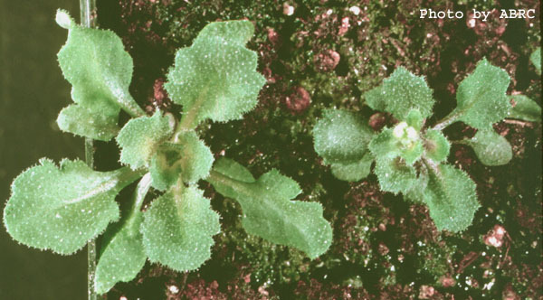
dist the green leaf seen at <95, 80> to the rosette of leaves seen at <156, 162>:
0.013 meters.
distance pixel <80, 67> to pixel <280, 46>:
0.026 meters.
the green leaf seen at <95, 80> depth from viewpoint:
0.099 meters.
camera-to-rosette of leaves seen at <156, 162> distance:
0.095 meters.
